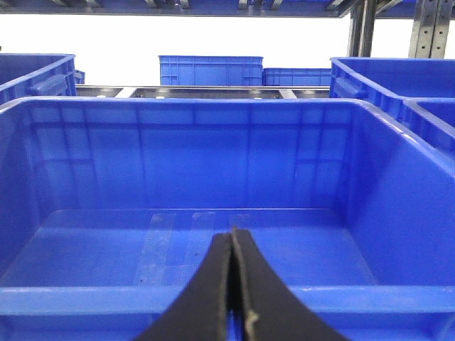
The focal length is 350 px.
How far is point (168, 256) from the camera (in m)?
0.399
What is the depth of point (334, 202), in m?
0.471
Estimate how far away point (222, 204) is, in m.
0.476
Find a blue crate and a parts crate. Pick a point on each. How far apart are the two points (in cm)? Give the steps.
Blue crate: pixel (180, 70), depth ~ 125.4 cm
Parts crate: pixel (51, 74), depth ~ 59.5 cm
Difference in the image plane ~ 22.2 cm
Depth difference = 125.4 - 59.5 = 65.9 cm
Straight-line distance = sqrt(difference in the image plane**2 + depth difference**2) = sqrt(22.2**2 + 65.9**2) = 69.5 cm
